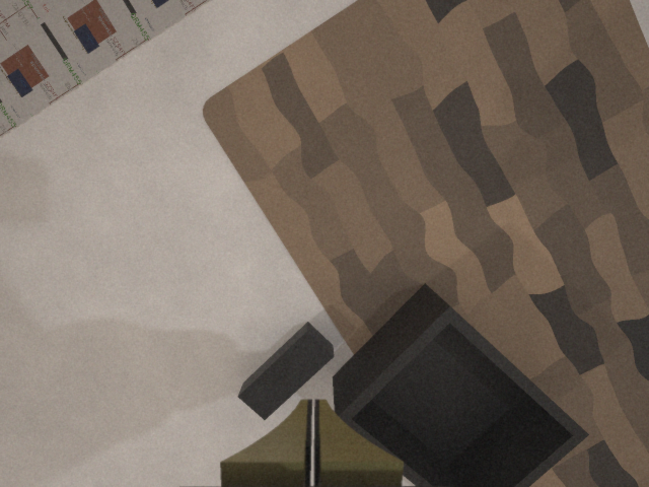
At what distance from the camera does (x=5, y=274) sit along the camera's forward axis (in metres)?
0.237

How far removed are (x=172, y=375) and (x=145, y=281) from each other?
0.251ft

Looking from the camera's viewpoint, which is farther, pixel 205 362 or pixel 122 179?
pixel 205 362

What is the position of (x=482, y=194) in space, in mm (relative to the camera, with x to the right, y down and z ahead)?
(111, -35, 229)

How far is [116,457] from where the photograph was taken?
262 mm

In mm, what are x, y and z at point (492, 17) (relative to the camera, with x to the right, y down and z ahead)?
(108, -146, 211)

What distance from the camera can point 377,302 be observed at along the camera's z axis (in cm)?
24.1

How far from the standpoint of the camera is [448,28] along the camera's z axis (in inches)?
8.32

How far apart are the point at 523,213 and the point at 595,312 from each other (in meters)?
0.097

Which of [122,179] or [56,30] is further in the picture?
[56,30]

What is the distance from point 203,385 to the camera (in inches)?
9.95

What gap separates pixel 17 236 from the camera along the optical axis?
23.2 centimetres

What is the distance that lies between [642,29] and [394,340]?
261mm

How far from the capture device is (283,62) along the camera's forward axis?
0.214 metres

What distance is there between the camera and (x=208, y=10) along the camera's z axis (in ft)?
0.688

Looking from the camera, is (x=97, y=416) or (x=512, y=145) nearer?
(x=512, y=145)

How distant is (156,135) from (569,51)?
28.0cm

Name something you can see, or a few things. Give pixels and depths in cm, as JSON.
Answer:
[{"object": "block", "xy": [286, 370], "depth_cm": 23.2}, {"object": "tray", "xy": [450, 403], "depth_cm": 25.2}]
